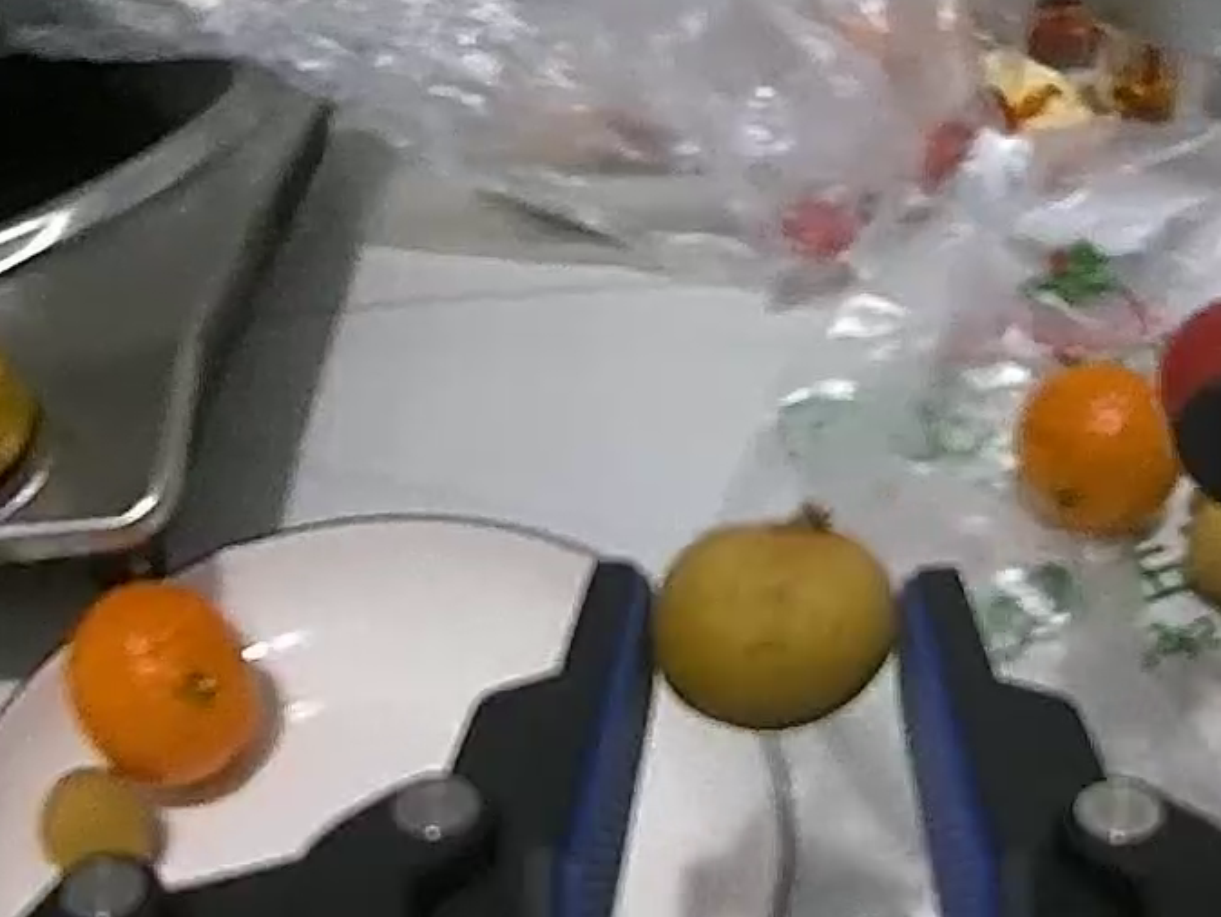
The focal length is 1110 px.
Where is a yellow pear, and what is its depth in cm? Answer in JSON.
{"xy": [776, 651], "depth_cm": 11.1}
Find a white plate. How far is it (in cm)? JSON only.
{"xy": [341, 660], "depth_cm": 24.1}
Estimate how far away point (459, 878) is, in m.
0.07
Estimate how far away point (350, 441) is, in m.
0.34
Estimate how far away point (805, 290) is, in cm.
40.1
